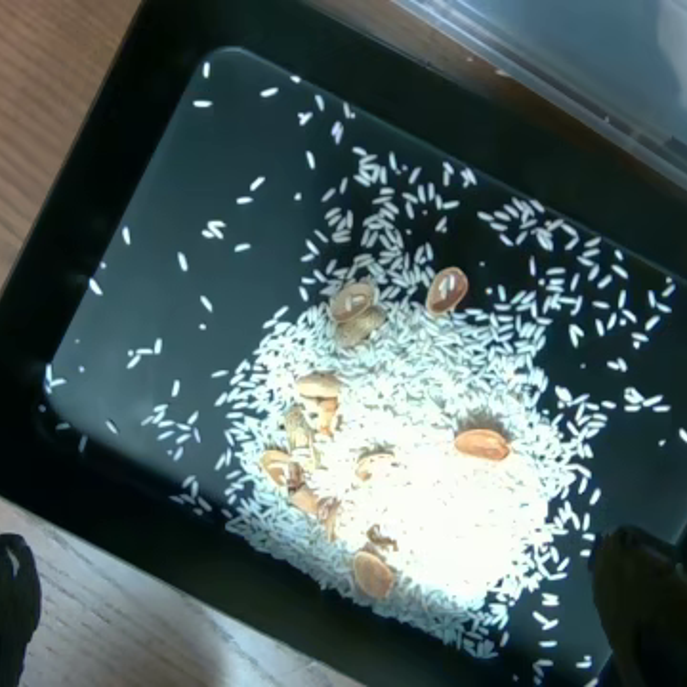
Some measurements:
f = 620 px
Lateral shift needed to align the end effector with the black tray at (86,487)?
A) 3.3 in to the right
B) 3.3 in to the left
B)
What forward advance puts the fingertips level with the black tray at (86,487)?
A) 2.5 in
B) 4.5 in
B)
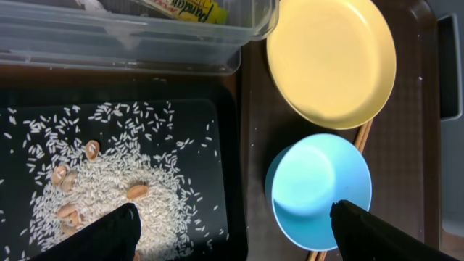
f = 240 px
Lateral shift needed to align the end effector with the light-blue bowl at (317,176)?
A) 4.1 in to the right
B) 4.1 in to the left
A)
What forward advance puts the fingertips level with the yellow plate at (332,55)?
A) 35.3 in
B) 18.5 in
C) 9.7 in
D) 67.1 in
C)
